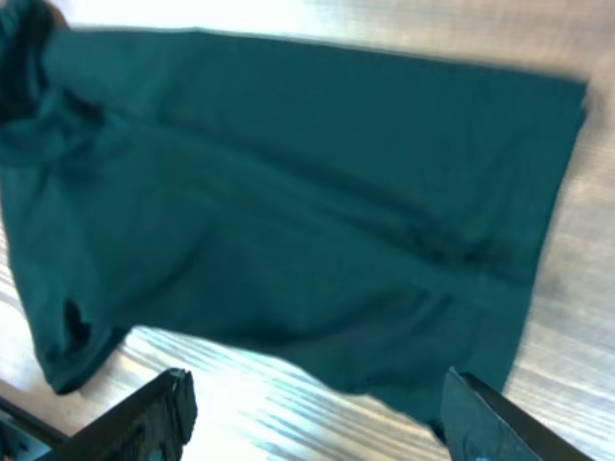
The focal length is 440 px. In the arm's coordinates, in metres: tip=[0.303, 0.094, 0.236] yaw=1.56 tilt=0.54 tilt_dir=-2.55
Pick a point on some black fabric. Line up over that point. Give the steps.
Black fabric: at (278, 197)
Spot straight below the gripper: (423, 281)
Gap right in the image ≈ -0.120 m
Gap up in the image ≈ 0.064 m
Image right, in the arm's axes = (cos(yaw), sin(yaw)) = (cos(1.56), sin(1.56)) = (0.011, 1.000)
Image up, in the arm's axes = (-sin(yaw), cos(yaw)) = (-1.000, 0.011)
Move = gap right × image right + gap up × image up = -0.120 × (0.011, 1.000) + 0.064 × (-1.000, 0.011) = (-0.065, -0.119) m
Goal = tip + move = (0.303, 0.094) + (-0.065, -0.119) = (0.238, -0.025) m
Length of the move = √((-0.065)² + (-0.119)²) = 0.136 m
Lined up before moving (within 0.02 m)? 0.136 ≥ 0.02, so no
